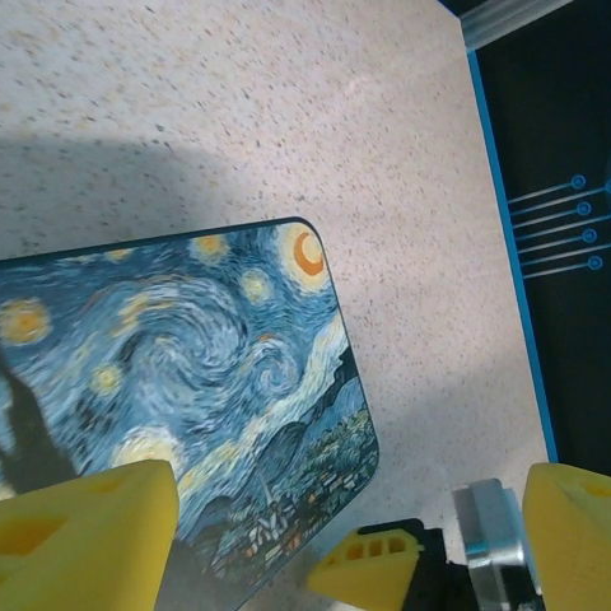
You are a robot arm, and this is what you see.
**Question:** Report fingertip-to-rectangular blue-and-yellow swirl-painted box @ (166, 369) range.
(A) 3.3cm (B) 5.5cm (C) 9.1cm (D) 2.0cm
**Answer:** C

